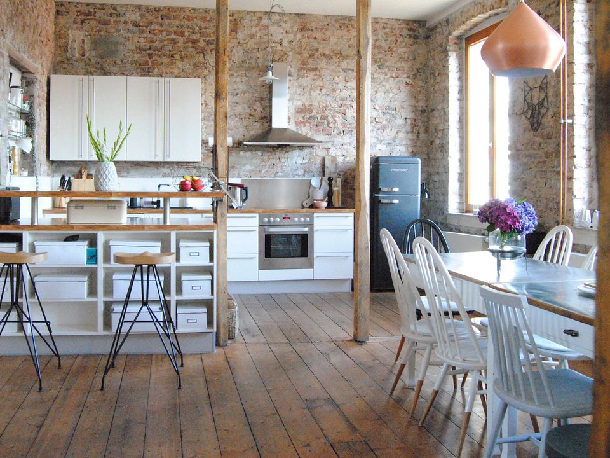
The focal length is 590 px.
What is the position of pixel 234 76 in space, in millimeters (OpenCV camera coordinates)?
(-880, -1894, 7243)

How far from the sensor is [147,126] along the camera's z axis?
674cm

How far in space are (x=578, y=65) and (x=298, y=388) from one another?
3.62 m

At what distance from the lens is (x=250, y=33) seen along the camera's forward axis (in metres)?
7.30

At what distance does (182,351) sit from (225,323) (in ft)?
1.30

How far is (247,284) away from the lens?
6.81 meters

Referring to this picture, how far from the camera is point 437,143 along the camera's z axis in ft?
24.8

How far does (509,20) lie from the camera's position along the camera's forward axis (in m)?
3.07

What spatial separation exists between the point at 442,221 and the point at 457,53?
2046mm

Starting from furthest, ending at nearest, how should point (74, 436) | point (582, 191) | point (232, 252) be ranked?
point (232, 252) → point (582, 191) → point (74, 436)

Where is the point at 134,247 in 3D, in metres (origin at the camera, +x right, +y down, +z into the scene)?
(-1.25, 0.13, 4.22)

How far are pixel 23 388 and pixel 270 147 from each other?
15.2 ft

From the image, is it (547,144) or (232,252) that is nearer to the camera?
(547,144)

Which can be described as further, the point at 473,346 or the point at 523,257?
the point at 523,257

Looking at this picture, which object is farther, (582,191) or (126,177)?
(126,177)

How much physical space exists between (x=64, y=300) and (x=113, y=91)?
3344mm

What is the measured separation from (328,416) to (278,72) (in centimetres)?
503

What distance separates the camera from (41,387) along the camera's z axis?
3.42 meters

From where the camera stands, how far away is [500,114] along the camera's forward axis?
6.54 meters

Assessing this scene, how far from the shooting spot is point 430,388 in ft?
11.9

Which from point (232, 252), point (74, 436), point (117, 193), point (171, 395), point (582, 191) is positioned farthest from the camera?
point (232, 252)

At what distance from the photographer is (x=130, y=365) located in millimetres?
3953

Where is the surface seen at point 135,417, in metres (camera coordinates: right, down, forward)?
(-0.89, 0.99, 3.02)
